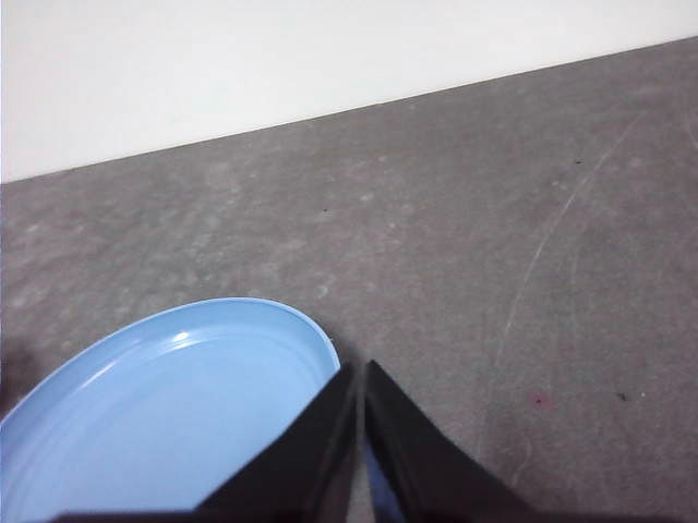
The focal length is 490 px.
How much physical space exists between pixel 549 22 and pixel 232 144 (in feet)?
1.451

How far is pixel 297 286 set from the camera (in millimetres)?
370

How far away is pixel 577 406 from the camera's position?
0.770 ft

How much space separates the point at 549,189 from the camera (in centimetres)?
40.3

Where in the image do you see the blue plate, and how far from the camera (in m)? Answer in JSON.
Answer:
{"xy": [165, 414], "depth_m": 0.288}

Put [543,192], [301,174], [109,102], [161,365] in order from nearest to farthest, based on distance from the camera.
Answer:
[161,365] < [543,192] < [301,174] < [109,102]

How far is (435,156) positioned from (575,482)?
360 mm

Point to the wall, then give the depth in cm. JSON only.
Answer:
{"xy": [219, 65], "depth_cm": 66.5}

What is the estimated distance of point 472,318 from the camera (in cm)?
29.9

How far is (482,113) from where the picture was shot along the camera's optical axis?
0.572m

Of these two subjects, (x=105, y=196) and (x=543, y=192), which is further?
(x=105, y=196)

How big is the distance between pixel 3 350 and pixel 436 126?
1.541ft

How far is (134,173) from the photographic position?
67.3cm

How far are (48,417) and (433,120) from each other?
48.2cm

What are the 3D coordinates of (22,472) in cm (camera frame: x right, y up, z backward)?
(-18.0, -11.4, -26.3)

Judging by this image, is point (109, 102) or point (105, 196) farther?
point (109, 102)

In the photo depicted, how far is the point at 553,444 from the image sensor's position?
222 mm

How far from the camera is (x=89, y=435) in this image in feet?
0.923

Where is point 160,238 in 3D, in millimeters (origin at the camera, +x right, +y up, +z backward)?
(-196, 22, -491)
